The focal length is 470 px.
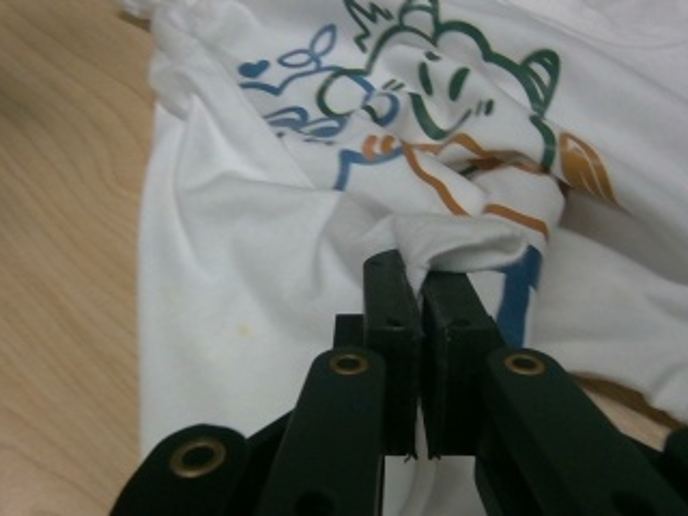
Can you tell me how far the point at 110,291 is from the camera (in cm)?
18.0

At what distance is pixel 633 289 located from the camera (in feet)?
0.44

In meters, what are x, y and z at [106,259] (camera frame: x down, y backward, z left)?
(0.000, -0.187, 0.092)

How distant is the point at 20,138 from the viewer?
22.5cm

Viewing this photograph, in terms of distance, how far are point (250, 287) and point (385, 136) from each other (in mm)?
79

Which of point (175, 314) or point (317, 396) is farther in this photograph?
point (175, 314)

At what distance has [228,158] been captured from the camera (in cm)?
19.2

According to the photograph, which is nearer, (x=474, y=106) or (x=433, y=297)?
(x=433, y=297)

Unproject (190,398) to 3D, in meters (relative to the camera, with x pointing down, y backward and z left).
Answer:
(0.043, -0.144, 0.046)

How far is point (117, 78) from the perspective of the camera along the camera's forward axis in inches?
9.19

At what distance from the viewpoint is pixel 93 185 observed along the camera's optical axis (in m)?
0.20

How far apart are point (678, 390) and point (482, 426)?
7.7 cm

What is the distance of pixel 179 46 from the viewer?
0.747ft

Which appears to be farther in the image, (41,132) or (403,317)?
(41,132)

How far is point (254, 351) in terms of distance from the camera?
14.4cm

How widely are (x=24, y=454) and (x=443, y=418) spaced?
0.497 feet

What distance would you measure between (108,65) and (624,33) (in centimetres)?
24.6

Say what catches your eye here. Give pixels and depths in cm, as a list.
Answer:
- shirt (233,267): 16.4 cm
